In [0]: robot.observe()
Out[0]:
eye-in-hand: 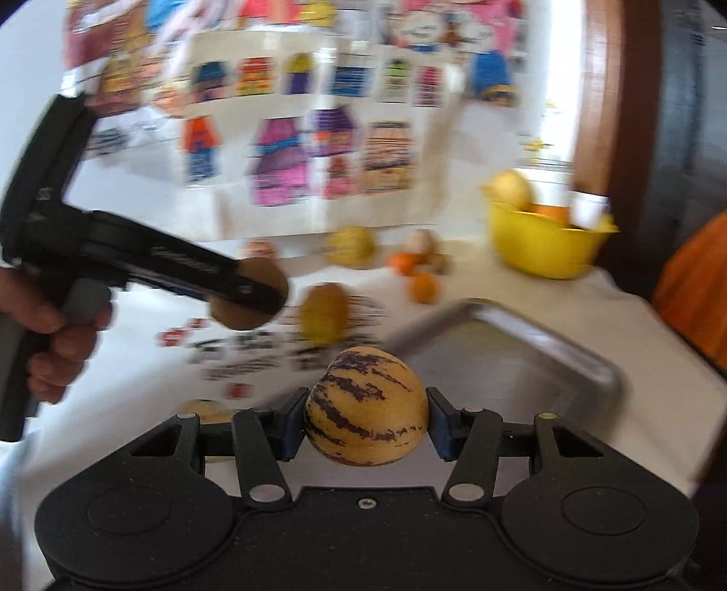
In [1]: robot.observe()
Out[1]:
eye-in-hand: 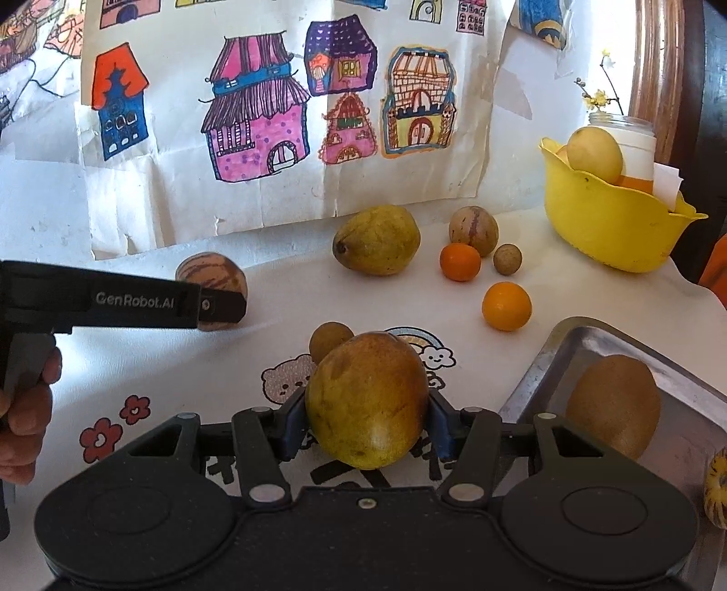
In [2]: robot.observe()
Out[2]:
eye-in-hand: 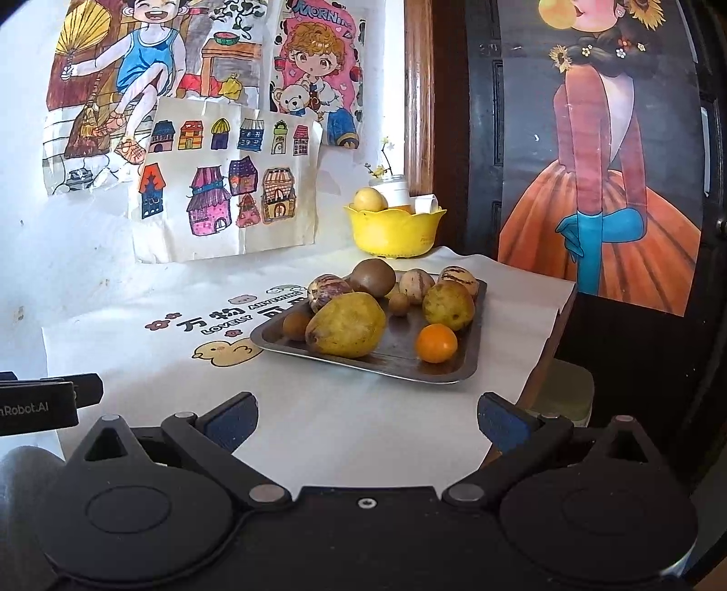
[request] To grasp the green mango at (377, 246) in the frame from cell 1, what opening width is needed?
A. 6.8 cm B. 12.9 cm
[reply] A.
